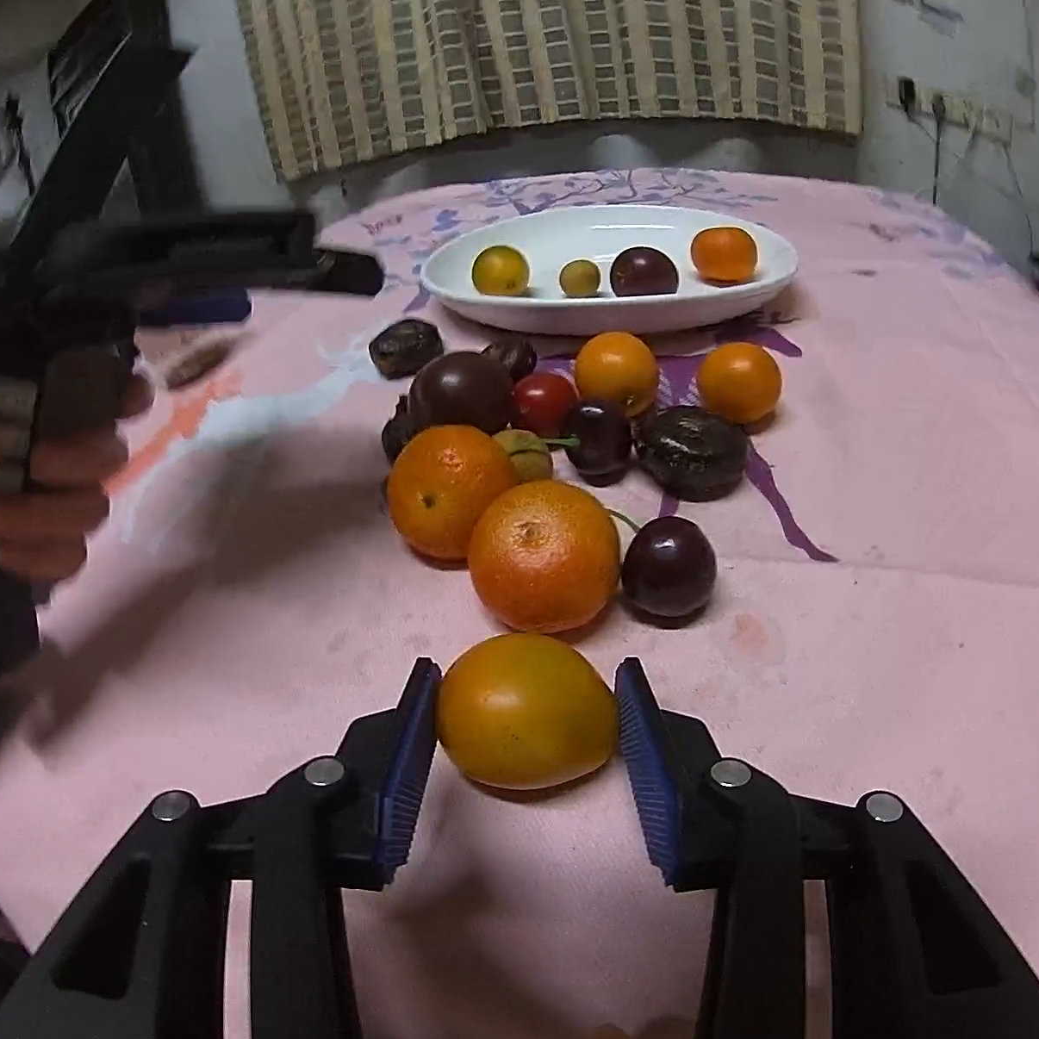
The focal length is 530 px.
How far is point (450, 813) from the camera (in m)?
0.118
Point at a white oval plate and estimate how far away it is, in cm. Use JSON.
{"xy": [552, 237], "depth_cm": 39.7}
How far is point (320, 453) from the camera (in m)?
0.242
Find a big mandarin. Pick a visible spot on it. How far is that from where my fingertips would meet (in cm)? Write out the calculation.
Where the fingertips would meet: pixel (534, 685), depth ≈ 12.9 cm
Big mandarin: pixel (447, 475), depth ≈ 15.9 cm
Ahead = object depth - fingertip depth = 15.9 - 12.9 = 3.0 cm
Right of the fingertips ≈ -2.6 cm
Down from the fingertips ≈ -5.6 cm
Distance = √(ahead² + right² + down²) = √(3.0² + (-2.6)² + (-5.6)²) = 6.9 cm
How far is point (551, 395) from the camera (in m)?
0.205
